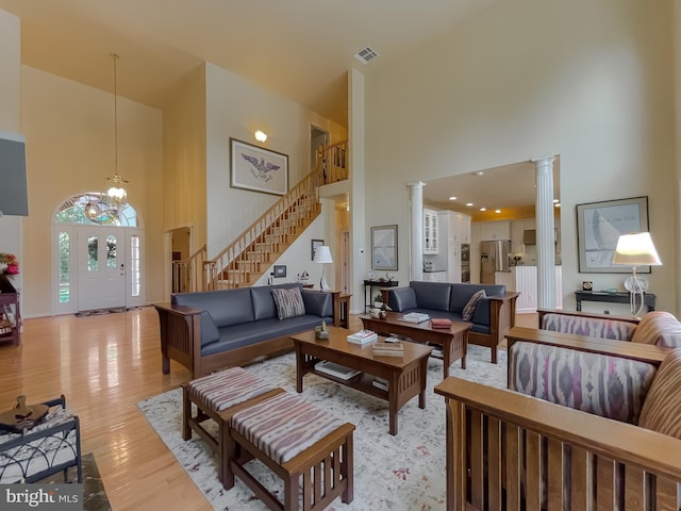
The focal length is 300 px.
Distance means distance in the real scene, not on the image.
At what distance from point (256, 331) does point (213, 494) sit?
5.78ft

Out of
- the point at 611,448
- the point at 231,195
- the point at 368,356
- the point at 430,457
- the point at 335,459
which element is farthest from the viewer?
the point at 231,195

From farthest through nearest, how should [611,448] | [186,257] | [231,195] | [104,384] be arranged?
[186,257] > [231,195] > [104,384] > [611,448]

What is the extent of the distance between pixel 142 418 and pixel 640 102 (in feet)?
20.9

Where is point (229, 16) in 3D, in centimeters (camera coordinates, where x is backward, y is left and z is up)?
(-507, 186, 400)

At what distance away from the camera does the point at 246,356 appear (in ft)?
10.3

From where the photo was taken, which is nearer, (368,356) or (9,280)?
(368,356)

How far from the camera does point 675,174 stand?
3.55 metres

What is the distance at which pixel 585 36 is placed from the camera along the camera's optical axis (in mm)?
4191

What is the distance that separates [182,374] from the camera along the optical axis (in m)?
3.21

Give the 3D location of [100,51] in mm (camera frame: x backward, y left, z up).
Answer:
(-5645, 4468, 3794)

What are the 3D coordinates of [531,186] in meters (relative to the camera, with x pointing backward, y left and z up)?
(-6.18, -3.90, 1.40)

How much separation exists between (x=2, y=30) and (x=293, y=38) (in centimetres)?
445

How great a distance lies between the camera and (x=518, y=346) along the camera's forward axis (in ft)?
6.07

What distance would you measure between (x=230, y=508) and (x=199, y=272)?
5.42 m

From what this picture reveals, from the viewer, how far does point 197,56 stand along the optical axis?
5840mm

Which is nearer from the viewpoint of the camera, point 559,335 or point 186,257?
point 559,335

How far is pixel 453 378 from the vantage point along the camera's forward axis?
4.55 ft

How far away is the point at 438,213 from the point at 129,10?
6.92 m

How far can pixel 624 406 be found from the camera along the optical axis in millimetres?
1479

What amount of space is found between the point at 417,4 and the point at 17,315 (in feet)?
25.3

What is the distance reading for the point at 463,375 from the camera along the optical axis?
10.1ft

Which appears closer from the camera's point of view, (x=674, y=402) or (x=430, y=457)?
(x=674, y=402)
